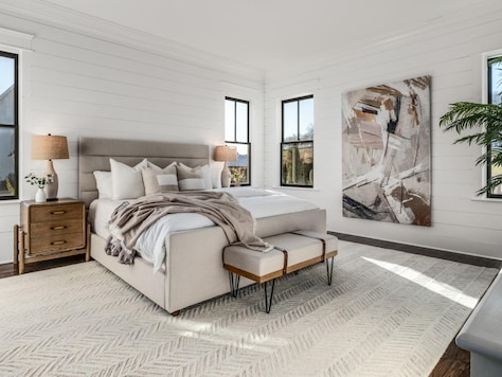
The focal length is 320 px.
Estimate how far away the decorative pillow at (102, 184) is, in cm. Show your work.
Endpoints: (101, 170), (104, 198)
Physical size ≈ 35.7 cm
Size in the image = √((104 − 101)² + (198 − 170)²) = 28 px
Depth = focal length × physical size / size in the image = 320 × 35.7 / 28 = 408.0 cm
